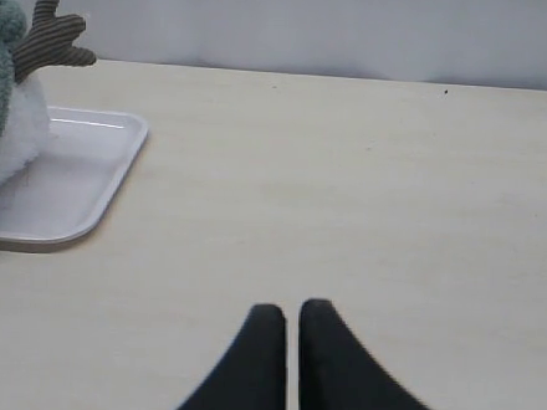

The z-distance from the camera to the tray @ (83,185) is forty-eight centimetres.
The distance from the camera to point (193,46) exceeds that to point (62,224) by twenty-five centimetres.
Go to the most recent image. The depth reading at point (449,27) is sixty-six centimetres.
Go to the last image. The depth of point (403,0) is sixty-five centimetres.
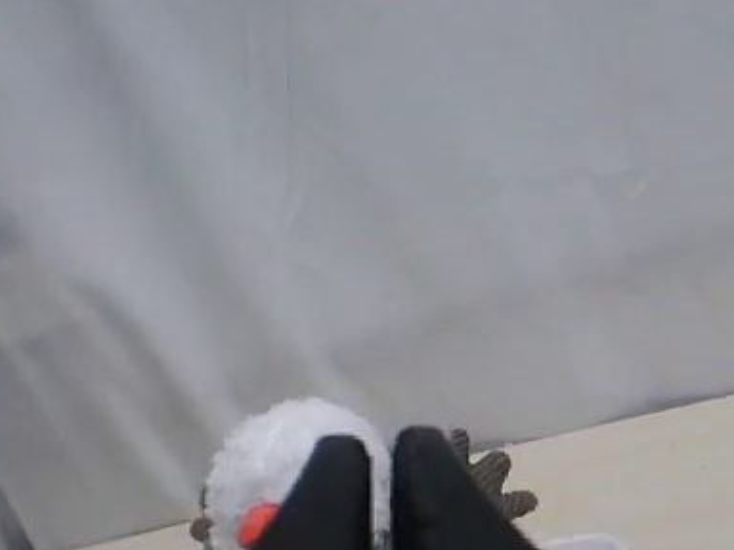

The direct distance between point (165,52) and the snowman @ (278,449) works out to thirty-five centimetres.
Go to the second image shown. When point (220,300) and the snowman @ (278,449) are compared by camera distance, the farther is point (220,300).
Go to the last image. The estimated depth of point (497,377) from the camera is seventy-five centimetres.
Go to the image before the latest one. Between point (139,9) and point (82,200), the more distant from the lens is point (139,9).
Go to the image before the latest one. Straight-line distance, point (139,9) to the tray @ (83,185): twenty-eight centimetres.
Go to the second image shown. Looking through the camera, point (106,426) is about eighty-seven centimetres away.
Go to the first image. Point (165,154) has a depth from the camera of fifty-three centimetres.
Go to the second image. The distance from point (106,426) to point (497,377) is thirty-seven centimetres.
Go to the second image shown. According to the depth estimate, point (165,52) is seventy centimetres from the camera.
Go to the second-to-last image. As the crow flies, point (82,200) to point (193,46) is twenty-nine centimetres.
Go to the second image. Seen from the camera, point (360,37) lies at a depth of sixty-six centimetres.
